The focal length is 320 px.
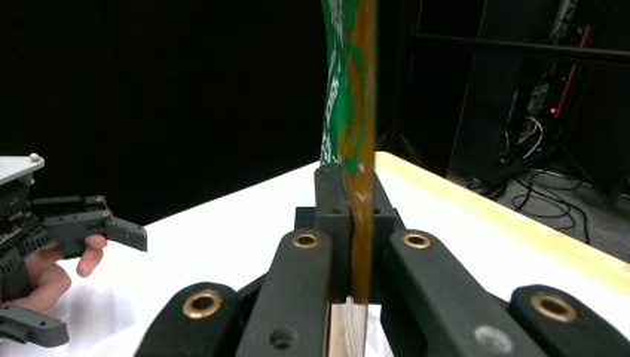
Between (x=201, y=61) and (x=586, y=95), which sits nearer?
(x=201, y=61)

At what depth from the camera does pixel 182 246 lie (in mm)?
415

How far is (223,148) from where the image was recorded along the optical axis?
3.844 ft

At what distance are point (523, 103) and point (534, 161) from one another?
31.9 centimetres

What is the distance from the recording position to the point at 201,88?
3.442 ft

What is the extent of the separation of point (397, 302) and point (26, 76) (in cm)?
111.3

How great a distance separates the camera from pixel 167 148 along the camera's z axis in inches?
42.32

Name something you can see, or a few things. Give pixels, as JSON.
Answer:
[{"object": "pouch", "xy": [352, 149]}]

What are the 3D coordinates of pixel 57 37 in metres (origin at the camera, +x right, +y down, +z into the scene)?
(-0.665, -0.362, 0.829)

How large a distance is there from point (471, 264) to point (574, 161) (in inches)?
65.14

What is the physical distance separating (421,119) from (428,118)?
0.039 metres

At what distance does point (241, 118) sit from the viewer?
1.158 meters

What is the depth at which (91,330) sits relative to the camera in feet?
1.034

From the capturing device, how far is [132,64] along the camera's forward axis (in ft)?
3.055

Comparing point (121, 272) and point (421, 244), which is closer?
point (421, 244)

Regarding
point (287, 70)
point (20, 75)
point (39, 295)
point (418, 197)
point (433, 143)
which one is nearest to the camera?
point (39, 295)

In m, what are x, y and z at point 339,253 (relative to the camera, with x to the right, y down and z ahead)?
(0.006, 0.019, 0.083)

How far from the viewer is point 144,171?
1.069m
